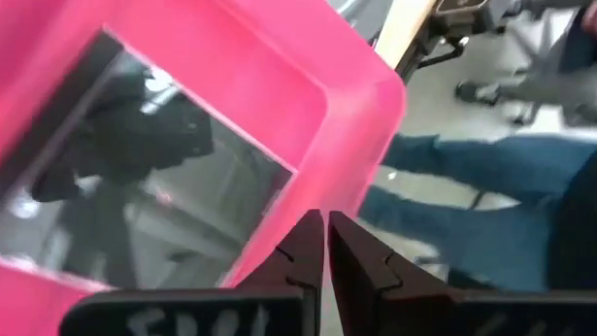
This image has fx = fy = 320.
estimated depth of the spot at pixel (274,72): 21.7 cm.
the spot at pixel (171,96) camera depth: 18.5 cm.
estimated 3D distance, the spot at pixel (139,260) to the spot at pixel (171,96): 10.2 cm.
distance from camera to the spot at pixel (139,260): 19.1 cm.
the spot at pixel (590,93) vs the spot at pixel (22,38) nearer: The spot at pixel (22,38).
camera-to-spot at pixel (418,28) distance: 28.1 cm.
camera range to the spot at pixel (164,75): 18.1 cm.
